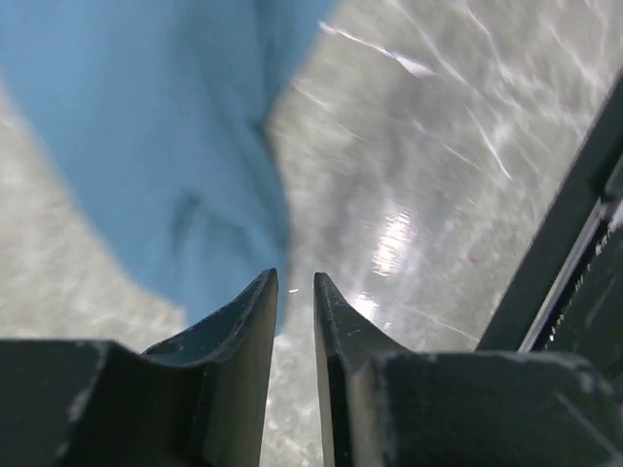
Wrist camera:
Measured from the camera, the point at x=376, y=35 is two hundred twenty-one millimetres away.
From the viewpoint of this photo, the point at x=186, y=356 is seventy millimetres away.
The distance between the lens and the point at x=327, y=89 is two hundred twenty-seven millimetres.
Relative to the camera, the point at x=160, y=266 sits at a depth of two hundred forty-seven millimetres.
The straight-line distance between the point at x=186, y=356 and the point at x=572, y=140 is two hundred fifty-six millimetres.
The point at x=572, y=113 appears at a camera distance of two hundred twenty-seven millimetres.
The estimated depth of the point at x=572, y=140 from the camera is two hundred thirty millimetres.
